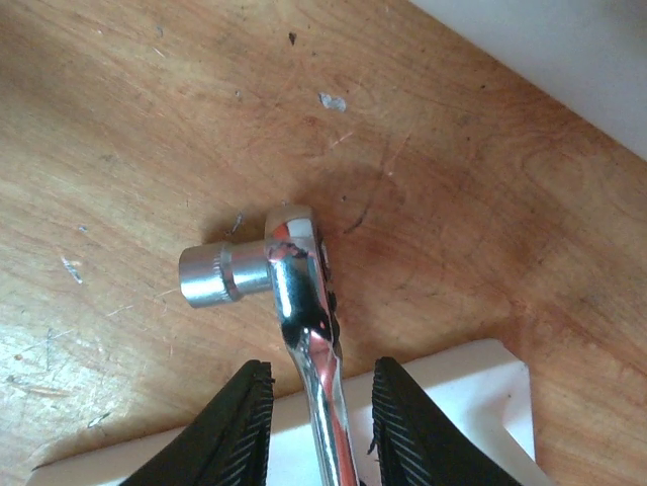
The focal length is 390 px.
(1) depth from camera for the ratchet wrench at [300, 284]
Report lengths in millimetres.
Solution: 93 mm.
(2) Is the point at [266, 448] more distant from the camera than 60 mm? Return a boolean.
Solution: True
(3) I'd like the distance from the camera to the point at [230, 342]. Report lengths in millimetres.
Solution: 121 mm.
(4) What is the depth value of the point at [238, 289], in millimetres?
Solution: 101 mm.
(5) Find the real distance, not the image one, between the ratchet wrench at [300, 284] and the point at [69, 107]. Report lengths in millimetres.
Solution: 74 mm.
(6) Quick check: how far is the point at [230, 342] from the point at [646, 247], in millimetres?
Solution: 146 mm.
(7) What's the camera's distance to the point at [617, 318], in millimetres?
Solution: 142 mm.
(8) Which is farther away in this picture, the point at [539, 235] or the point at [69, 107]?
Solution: The point at [539, 235].
